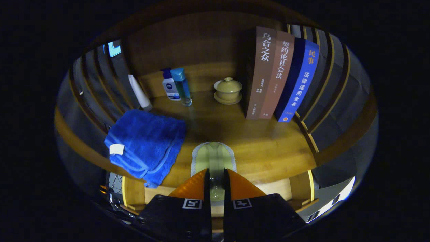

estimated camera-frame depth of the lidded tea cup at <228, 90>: 11.7 in.
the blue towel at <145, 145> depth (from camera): 7.5 in.
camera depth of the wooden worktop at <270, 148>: 9.1 in.
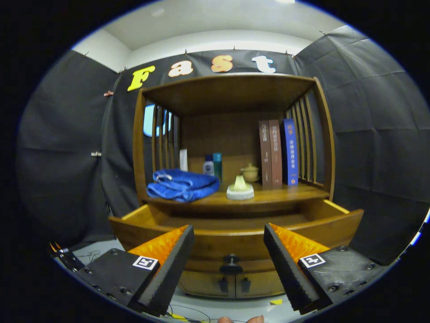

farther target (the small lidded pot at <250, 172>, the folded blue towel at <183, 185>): The small lidded pot.
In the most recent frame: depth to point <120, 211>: 43.3 in.
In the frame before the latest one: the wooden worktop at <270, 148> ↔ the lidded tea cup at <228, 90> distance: 8.0 in.
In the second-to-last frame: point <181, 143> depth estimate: 10.0 in.
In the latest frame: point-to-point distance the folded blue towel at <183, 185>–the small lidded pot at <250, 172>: 11.6 in.
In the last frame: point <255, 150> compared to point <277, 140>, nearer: Point <277, 140>.
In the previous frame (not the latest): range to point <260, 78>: 7.6 in.
